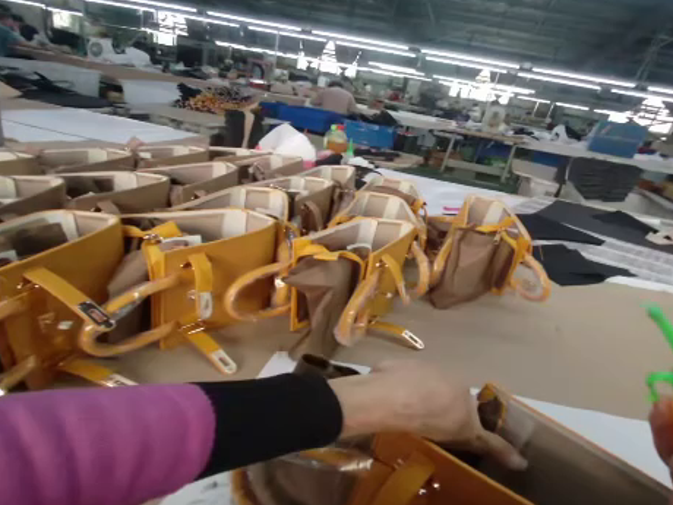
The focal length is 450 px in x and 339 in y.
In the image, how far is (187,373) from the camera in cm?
55.7

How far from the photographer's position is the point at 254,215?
2.119 feet

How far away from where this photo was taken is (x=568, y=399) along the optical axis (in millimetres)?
493

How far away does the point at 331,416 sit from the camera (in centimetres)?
24.0

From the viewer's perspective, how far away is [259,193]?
2.541 feet

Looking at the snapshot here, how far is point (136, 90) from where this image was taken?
5197 millimetres

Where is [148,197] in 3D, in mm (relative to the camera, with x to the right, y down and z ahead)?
(-275, -111, 726)

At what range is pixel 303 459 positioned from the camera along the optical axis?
0.314 m

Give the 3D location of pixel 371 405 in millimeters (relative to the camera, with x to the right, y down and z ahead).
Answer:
(21, 108, 251)

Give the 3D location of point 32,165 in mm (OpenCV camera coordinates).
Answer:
(-457, -180, 764)

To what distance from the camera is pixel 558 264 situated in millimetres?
1024

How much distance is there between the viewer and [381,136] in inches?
161.18
